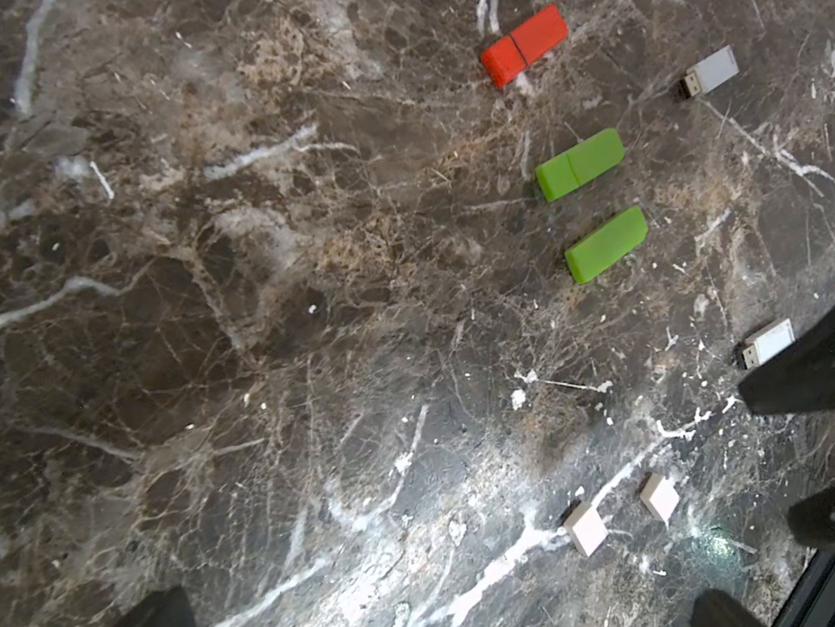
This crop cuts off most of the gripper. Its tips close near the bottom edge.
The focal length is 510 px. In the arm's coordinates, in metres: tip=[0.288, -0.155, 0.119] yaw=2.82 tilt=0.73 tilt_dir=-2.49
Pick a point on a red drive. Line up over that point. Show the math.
Red drive: pixel (541, 34)
Where the gripper would land: (307, 504)
Gap right in the picture ≈ 0.109 m
Gap up in the picture ≈ 0.207 m
Picture right, in the arm's axes = (cos(yaw), sin(yaw)) = (cos(2.82), sin(2.82)) = (-0.949, 0.316)
Picture up, in the arm's axes = (-sin(yaw), cos(yaw)) = (-0.316, -0.949)
Move = gap right * picture right + gap up * picture up = 0.109 * (-0.949, 0.316) + 0.207 * (-0.316, -0.949) = (-0.169, -0.162) m
Target = tip + move = (0.288, -0.155) + (-0.169, -0.162) = (0.119, -0.317) m
Distance to move = sqrt((-0.169)^2 + (-0.162)^2) = 0.234 m
Already lined up (within 0.02 m)? 0.234 >= 0.02, so no
